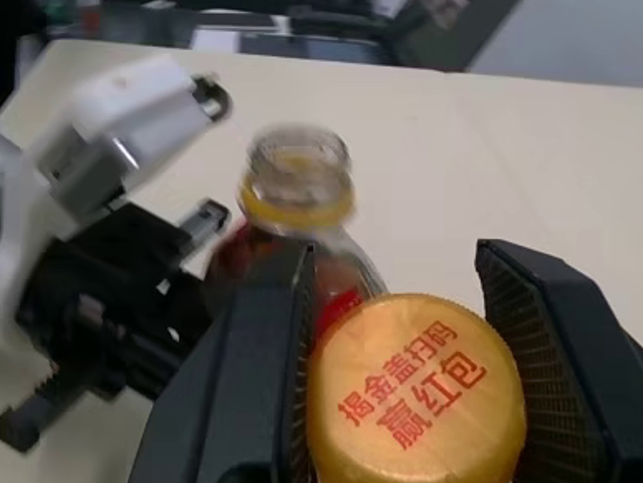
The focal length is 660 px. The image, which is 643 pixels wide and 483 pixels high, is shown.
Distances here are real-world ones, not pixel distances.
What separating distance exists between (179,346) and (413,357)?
14.7 cm

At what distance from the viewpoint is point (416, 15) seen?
3.426ft

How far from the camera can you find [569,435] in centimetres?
6.9

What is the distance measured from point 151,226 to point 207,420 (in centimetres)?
18.1

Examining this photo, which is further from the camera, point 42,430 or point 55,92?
point 55,92

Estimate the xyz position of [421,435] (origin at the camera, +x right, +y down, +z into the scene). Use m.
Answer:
(0.011, 0.022, 0.074)

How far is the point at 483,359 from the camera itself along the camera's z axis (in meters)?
0.081

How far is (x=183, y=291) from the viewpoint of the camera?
0.230 metres

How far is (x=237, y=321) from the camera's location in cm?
7.6

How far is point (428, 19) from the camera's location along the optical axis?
1010mm

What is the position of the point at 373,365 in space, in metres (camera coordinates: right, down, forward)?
(0.006, 0.015, 0.081)

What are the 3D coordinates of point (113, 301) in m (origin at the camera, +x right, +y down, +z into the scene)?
(-0.067, 0.019, 0.211)

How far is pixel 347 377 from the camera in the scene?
0.262 ft

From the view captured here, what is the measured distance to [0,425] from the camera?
211mm

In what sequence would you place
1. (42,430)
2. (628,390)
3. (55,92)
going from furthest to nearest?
(55,92)
(42,430)
(628,390)

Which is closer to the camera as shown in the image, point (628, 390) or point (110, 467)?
point (628, 390)

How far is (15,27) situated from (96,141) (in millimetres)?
667

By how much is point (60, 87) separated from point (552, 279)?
1.926 ft

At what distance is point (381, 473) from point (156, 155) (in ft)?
0.427

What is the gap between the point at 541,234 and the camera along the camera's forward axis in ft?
1.514

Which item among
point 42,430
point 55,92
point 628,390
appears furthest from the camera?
point 55,92

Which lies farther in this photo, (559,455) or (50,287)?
(50,287)
